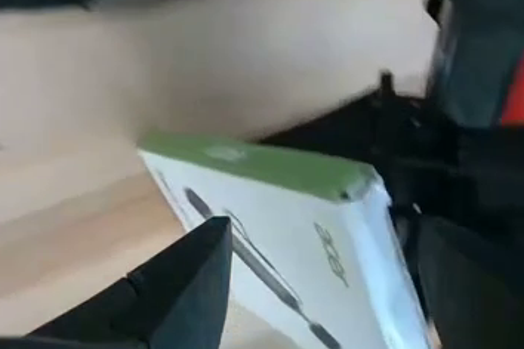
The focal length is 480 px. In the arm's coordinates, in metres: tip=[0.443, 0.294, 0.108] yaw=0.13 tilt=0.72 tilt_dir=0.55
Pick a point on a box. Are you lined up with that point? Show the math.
Box: pixel (292, 235)
Spot straight below the gripper: (143, 186)
Offset right in the image: about 0.007 m
Offset up in the image: about -0.004 m
Image right, in the arm's axes = (cos(yaw), sin(yaw)) = (cos(0.13), sin(0.13)) = (0.992, 0.130)
Image up, in the arm's axes = (-sin(yaw), cos(yaw)) = (-0.130, 0.992)
Move = offset right * image right + offset up * image up = 0.007 * (0.992, 0.130) + (-0.004) * (-0.130, 0.992) = (0.007, -0.003) m
New position = tip + move = (0.443, 0.294) + (0.007, -0.003) = (0.450, 0.291) m
Distance to move = sqrt(0.007^2 + (-0.003)^2) = 0.008 m
Lined up (within 0.02 m)? 0.008 < 0.02, so yes
